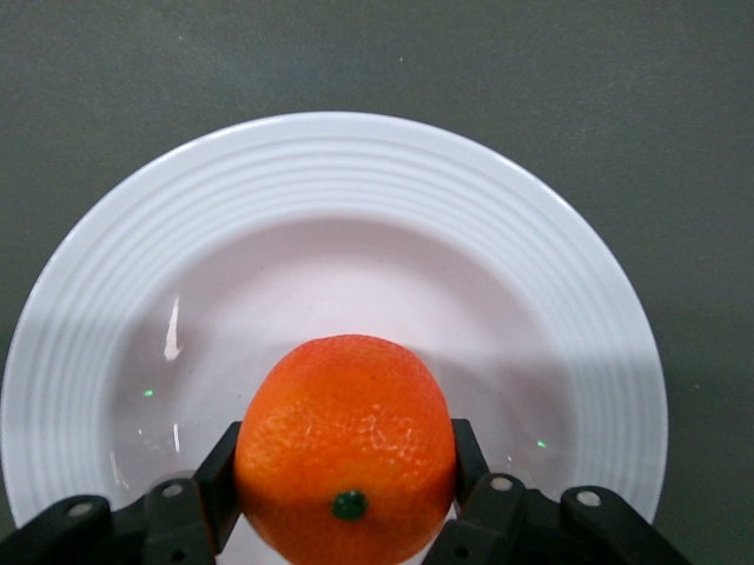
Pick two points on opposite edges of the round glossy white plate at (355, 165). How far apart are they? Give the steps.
Real size ≈ 20.9 cm
Edges: (20, 318), (644, 317)
Size in the image = √((644 - 20)² + (318 - 317)²) = 624 px
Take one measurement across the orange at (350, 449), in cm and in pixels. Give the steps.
Real size ≈ 6.1 cm
Edges: (236, 449), (455, 449)
Size in the image = 455 - 236 = 219 px
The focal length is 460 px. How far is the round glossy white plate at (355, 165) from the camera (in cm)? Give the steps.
Distance from the camera = focal length × real size / size in the image = 460 × 20.9 / 624 = 15.4 cm
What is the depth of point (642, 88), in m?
0.171
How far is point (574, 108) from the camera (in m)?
0.172
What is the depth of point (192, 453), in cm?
17.5
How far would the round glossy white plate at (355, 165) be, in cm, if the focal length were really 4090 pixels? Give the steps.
Distance from the camera = focal length × real size / size in the image = 4090 × 20.9 / 624 = 137.0 cm
